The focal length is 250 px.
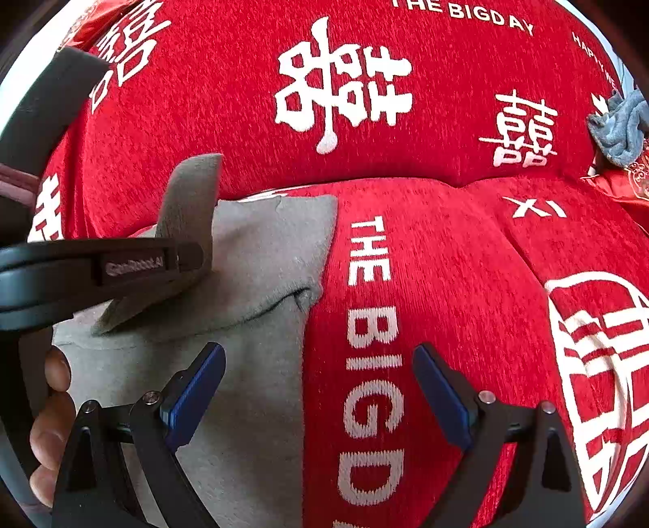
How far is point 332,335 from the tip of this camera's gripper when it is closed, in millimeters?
31

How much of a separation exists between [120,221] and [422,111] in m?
0.582

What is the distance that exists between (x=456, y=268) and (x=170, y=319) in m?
0.236

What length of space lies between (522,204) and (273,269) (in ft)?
1.164

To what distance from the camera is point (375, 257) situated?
20.9 cm

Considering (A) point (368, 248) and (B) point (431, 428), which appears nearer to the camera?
(B) point (431, 428)

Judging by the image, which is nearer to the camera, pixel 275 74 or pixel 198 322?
pixel 198 322

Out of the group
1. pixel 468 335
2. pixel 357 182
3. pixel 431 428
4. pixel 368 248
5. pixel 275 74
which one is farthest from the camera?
pixel 357 182

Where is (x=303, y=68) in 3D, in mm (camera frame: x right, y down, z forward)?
(-20, -274, 245)

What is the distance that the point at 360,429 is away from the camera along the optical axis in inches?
4.45

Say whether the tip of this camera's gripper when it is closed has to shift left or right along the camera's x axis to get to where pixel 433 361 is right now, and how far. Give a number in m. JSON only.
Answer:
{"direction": "right", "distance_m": 0.046}

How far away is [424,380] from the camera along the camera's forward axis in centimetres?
9.6

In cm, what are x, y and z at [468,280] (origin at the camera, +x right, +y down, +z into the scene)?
(12.0, 0.2, 17.5)

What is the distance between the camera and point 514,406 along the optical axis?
0.059 m

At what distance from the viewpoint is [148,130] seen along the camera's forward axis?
27.8cm

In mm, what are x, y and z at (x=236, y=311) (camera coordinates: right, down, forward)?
(-56, 23, 162)

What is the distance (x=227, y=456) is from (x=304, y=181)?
354 millimetres

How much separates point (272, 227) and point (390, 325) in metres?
0.159

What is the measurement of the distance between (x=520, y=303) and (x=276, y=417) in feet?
0.636

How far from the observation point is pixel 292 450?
0.105 meters

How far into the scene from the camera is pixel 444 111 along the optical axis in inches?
10.73

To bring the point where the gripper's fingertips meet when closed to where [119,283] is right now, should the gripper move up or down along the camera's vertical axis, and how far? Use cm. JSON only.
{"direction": "up", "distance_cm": 3.5}

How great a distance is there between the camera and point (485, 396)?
0.218 ft

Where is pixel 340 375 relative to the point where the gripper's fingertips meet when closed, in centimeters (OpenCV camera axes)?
(1.2, 2.1, 0.9)

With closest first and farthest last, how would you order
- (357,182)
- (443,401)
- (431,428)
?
(443,401) → (431,428) → (357,182)

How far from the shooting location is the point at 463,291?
0.547ft
